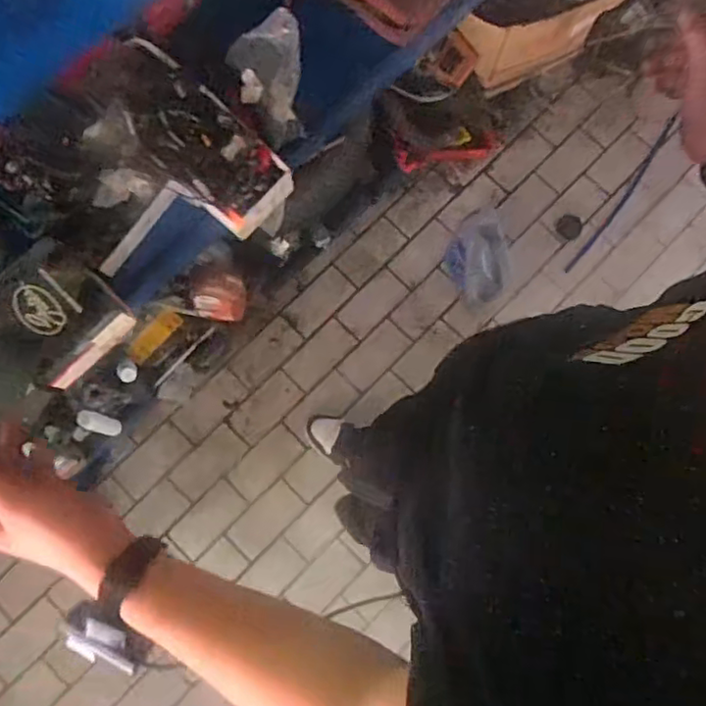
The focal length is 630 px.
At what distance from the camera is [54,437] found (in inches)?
51.62

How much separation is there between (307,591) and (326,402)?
0.478m

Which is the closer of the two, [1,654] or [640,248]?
[1,654]

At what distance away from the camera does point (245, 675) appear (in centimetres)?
46.3

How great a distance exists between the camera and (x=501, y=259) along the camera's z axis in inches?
61.65

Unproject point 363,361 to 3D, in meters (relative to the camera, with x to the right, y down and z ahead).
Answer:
(0.028, 0.023, 1.712)

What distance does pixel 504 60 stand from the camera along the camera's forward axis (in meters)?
1.545

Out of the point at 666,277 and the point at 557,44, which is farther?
the point at 666,277

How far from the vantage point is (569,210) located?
1.817 metres

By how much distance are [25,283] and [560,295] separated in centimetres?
138.6

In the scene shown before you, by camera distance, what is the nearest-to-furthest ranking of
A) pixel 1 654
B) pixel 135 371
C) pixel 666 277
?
pixel 135 371 < pixel 1 654 < pixel 666 277

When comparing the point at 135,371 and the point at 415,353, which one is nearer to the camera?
the point at 135,371

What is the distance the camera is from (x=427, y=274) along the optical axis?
5.921ft

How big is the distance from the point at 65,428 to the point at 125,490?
34.7 centimetres

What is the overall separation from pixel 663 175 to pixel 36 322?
170.1 centimetres

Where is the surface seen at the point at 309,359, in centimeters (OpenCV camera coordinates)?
(-11.8, 1.7, 168.8)

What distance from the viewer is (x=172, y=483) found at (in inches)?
63.77

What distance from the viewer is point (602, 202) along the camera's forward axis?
1822mm

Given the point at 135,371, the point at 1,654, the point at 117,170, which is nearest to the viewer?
the point at 117,170

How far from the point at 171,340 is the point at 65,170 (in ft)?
1.871

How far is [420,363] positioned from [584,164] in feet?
2.622

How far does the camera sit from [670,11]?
185.8cm

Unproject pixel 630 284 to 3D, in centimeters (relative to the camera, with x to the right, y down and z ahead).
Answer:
(78.5, -19.3, 177.8)
